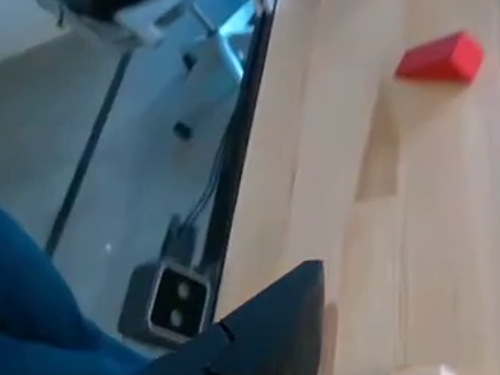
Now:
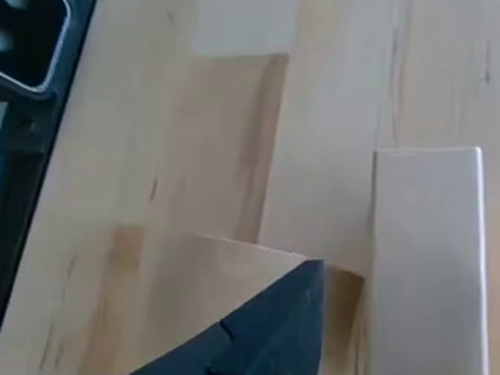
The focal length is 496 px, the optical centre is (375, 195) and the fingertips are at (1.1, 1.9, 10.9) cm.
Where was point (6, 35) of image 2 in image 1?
[179, 315]
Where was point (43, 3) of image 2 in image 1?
[195, 289]
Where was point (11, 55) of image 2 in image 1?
[181, 325]
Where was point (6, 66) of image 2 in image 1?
[180, 330]
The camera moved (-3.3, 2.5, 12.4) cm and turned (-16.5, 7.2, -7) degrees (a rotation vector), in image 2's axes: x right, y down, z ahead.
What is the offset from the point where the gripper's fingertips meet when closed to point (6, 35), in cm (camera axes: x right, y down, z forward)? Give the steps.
Match in image 1: (179, 315)
Lens distortion: small
With the camera's turn undone = (179, 315) rotated by (16.5, -7.2, 7) degrees = (103, 143)
Parallax in y = 143 - 35 = 108 px
Pixels from centre = 143 - 195 = -52 px
Depth = (focal length * move down - pixels from centre * move ahead) / parallax = (496 * 2.5 - (-52) * 12.4) / 108 = (1240 - (-644.8)) / 108 = 1884.8 / 108 = 17.5 cm
Right of the camera ≈ -13.2 cm
Down from the camera ≈ -5.7 cm
Offset = (right, down, depth) - fingertips = (-13.2, -5.7, 17.5) - (1.1, 1.9, 10.9) = (-14.3, -7.6, 6.6) cm
If I closed now, would that point be between the fingertips? no
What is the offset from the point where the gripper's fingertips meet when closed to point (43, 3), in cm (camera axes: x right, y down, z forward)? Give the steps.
Match in image 1: (195, 289)
Lens distortion: small
With the camera's turn undone = (195, 289) rotated by (16.5, -7.2, 7) degrees = (120, 119)
Parallax in y = 119 - 3 = 116 px
Pixels from centre = 119 - 195 = -76 px
Depth = (focal length * move down - pixels from centre * move ahead) / parallax = (496 * 2.5 - (-76) * 12.4) / 116 = (1240 - (-942.4)) / 116 = 2182.4 / 116 = 18.8 cm
Right of the camera ≈ -12.8 cm
Down from the camera ≈ -7.4 cm
Offset = (right, down, depth) - fingertips = (-12.8, -7.4, 18.8) - (1.1, 1.9, 10.9) = (-13.9, -9.3, 7.9) cm
If I closed now, would that point be between the fingertips? no
